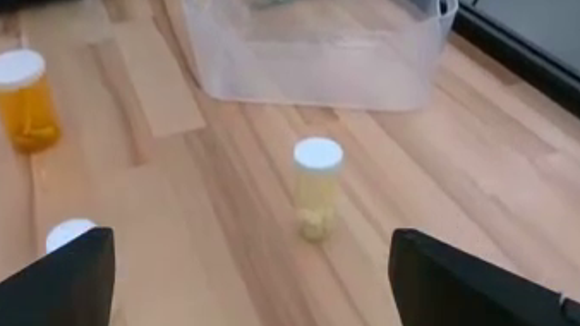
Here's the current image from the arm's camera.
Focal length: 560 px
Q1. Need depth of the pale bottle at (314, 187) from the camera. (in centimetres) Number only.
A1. 31.0

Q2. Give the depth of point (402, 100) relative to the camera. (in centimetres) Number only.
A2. 43.1

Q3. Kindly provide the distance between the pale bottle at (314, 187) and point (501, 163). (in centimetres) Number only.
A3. 15.2

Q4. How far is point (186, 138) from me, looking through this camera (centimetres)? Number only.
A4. 41.2

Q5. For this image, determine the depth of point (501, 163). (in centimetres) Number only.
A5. 39.4

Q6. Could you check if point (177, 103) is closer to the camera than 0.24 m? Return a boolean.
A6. false

